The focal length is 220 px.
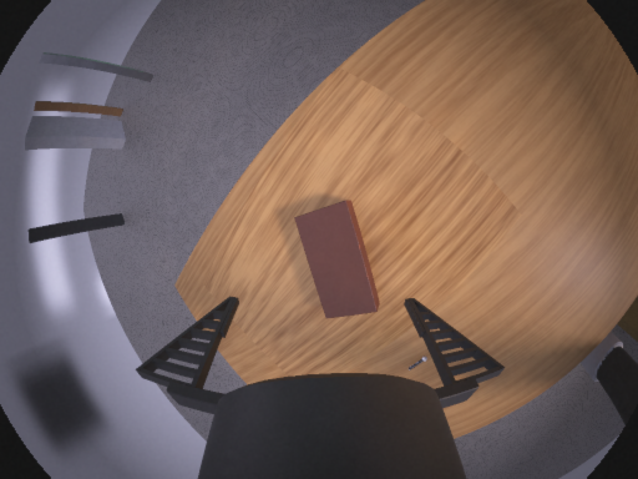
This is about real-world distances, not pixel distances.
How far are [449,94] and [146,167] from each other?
2.17 meters

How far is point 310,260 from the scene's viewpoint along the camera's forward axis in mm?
265

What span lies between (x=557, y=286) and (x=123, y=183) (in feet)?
9.90

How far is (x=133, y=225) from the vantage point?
172.7 centimetres

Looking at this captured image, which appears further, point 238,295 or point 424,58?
point 238,295

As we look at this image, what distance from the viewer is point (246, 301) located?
35.4 cm

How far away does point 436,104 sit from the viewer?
201mm

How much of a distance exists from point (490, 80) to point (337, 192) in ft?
0.83

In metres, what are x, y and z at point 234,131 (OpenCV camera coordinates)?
(-0.460, -0.589, 1.064)

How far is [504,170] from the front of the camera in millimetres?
184

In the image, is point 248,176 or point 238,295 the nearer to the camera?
point 248,176

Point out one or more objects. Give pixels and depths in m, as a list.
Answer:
- box [338,260]: 0.252 m

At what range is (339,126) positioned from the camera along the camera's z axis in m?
0.25

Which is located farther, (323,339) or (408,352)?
(323,339)

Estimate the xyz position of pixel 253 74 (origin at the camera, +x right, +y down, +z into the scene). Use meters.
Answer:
(-0.363, -0.915, 0.964)

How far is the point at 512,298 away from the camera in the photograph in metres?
0.20

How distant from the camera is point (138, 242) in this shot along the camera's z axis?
172.3 centimetres

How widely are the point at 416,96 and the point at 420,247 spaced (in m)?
0.18
